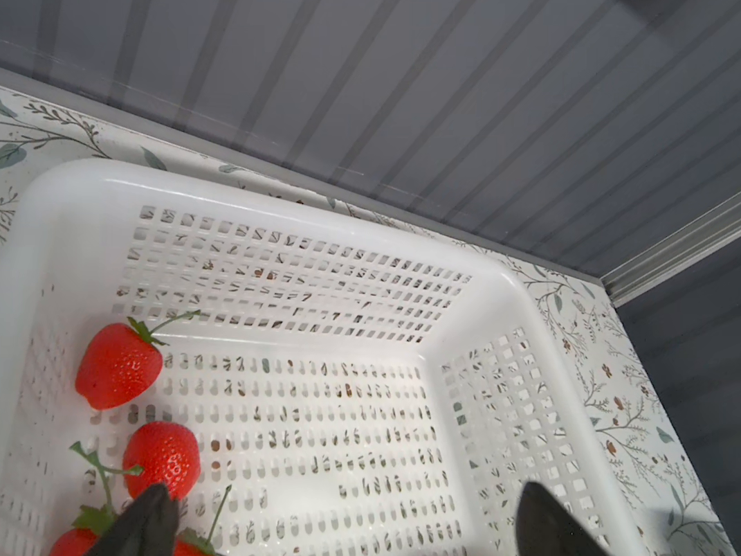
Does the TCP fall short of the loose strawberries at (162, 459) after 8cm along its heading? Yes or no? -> yes
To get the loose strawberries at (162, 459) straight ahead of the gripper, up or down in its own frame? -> Move the gripper down.
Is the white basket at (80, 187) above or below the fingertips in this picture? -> The white basket at (80, 187) appears above the fingertips in the picture.
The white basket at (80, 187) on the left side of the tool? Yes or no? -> yes
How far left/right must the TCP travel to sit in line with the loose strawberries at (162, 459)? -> Something like 8.9cm left.
